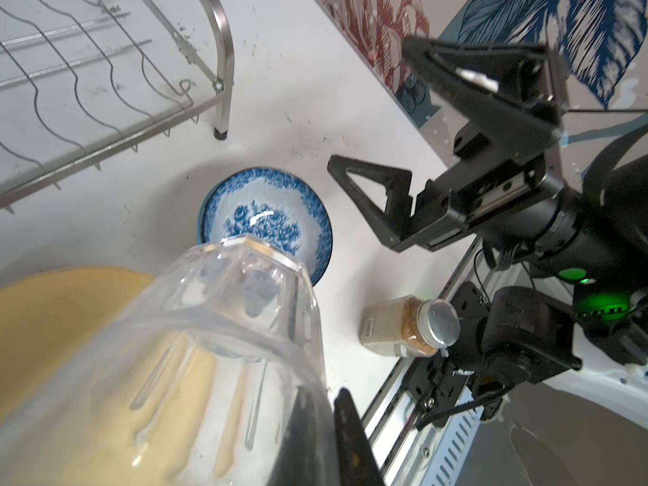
Quick sanity check: the surface at (248,29) more than 1000 millimetres out from the camera? Answer yes or no.
No
Measure the straight-line distance from the surface at (248,29) to the surface at (53,316). Give it in millimetres.
Taking depth into account, the surface at (248,29) and the surface at (53,316) are 435 millimetres apart.
The surface at (77,29) — depth (millimetres)?
The picture puts the surface at (77,29) at a depth of 335 millimetres.
please estimate depth for the surface at (468,72)
Give it in millimetres.
The distance from the camera to the surface at (468,72) is 153 millimetres.
How far is the surface at (598,205) from where the picture was taken (millimetres)?
The estimated depth of the surface at (598,205) from the camera is 185 millimetres.
Please tell me the depth of the surface at (53,316) as seen from the camera. Give it in millimetres.
Along the camera's viewing axis, the surface at (53,316) is 230 millimetres out.
distance from camera to the surface at (392,84) (millimetres)?
From the viewpoint of this photo, the surface at (392,84) is 603 millimetres away.
